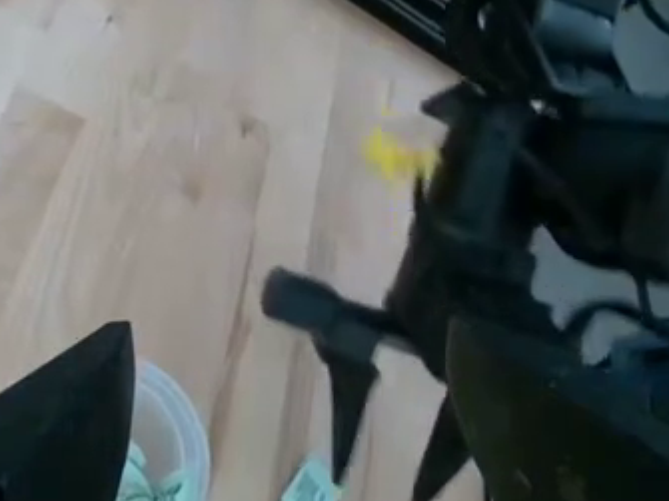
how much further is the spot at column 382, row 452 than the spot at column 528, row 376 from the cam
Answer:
Estimated 37.0cm.
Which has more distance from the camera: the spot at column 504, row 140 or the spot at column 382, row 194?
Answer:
The spot at column 382, row 194 is the more distant one.
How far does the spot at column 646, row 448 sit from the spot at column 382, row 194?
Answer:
That's roughly 49.7cm.
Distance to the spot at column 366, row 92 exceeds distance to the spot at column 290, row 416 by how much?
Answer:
By about 18.0cm.
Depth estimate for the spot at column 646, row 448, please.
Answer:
I'd say 6.9cm.
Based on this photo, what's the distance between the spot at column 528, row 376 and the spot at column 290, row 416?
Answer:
Close to 35.0cm.
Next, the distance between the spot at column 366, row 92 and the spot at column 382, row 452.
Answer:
Close to 31.7cm.
